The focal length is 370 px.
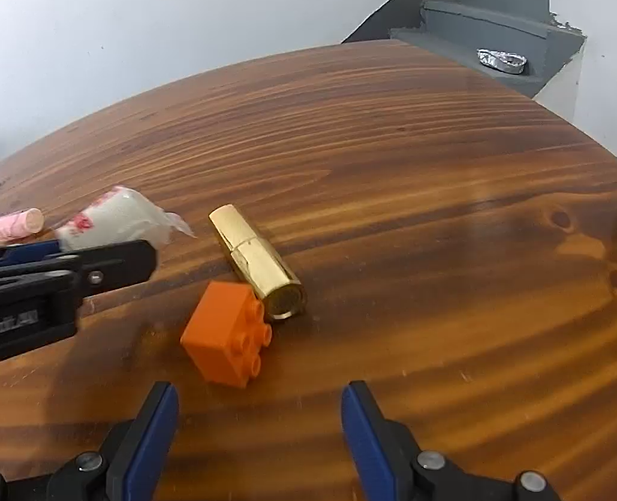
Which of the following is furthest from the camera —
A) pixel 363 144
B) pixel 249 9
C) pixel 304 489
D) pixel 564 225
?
pixel 249 9

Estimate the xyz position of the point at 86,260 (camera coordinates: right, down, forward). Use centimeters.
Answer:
(-8.0, 0.2, 11.7)

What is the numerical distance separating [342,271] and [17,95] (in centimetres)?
207.4

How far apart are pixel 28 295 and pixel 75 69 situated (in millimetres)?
1928

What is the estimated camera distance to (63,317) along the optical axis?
0.268 feet

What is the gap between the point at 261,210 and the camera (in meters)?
0.240

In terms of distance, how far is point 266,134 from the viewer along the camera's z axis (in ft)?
1.105

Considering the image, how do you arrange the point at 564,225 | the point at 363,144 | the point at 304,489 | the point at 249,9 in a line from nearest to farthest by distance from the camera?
the point at 304,489 → the point at 564,225 → the point at 363,144 → the point at 249,9

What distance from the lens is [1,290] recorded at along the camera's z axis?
0.213 ft

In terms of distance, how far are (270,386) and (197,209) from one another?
15.3 cm

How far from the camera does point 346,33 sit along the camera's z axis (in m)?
1.635

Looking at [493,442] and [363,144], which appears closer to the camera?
[493,442]

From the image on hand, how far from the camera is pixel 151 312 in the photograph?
18.4 centimetres

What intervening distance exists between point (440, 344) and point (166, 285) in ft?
0.485

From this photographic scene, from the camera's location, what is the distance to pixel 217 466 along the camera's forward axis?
119mm

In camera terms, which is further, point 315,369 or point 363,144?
point 363,144

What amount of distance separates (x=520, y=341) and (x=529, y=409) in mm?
33

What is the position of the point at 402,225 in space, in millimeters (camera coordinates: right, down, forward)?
(55, -15, 211)

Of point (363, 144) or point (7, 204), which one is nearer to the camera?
point (363, 144)

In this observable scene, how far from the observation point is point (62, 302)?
8.2cm

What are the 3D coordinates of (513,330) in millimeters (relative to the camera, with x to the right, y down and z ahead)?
(95, 33, 147)

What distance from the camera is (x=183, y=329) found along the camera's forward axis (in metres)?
0.172

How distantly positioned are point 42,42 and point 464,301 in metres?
2.022
